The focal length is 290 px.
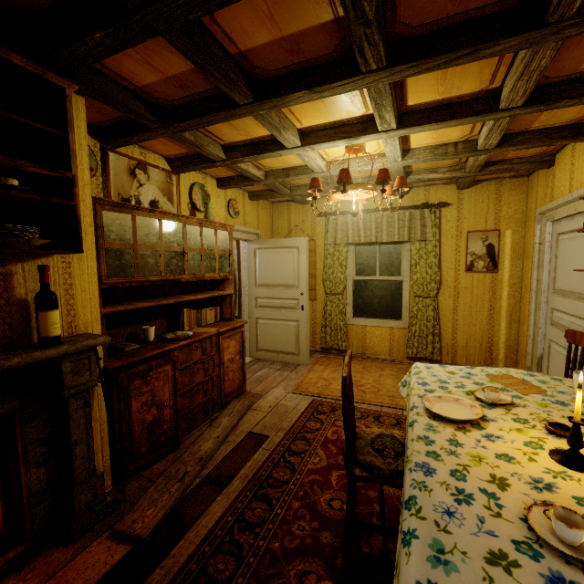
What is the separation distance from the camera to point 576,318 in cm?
293

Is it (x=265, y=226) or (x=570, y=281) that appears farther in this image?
(x=265, y=226)

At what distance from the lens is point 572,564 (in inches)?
31.1

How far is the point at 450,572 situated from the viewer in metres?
0.77

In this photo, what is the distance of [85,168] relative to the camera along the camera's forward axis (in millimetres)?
2004

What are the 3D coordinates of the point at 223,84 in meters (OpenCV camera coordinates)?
(-0.43, -1.29, 1.82)

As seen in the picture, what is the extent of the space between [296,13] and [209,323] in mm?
3051

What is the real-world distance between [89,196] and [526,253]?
520 centimetres

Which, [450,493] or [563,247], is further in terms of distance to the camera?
[563,247]

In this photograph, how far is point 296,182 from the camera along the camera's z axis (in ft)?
14.4

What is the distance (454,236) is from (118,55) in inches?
181

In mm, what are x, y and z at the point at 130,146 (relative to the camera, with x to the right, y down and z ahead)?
(-1616, -1460, 2930)

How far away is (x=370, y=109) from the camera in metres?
2.34

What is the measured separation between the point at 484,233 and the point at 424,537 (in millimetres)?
4626

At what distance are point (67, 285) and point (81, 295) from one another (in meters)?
0.11

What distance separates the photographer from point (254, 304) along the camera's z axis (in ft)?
16.8

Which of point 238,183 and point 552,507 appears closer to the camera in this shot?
point 552,507

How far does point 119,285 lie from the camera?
2365 mm

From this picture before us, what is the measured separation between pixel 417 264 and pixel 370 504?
11.8ft

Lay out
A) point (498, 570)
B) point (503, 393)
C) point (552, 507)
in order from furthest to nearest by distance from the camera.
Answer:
point (503, 393) → point (552, 507) → point (498, 570)

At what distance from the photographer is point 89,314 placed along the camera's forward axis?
205 centimetres

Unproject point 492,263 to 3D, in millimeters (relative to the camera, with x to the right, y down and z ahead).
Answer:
(3017, -433, 4398)

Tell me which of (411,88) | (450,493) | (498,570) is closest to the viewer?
(498,570)
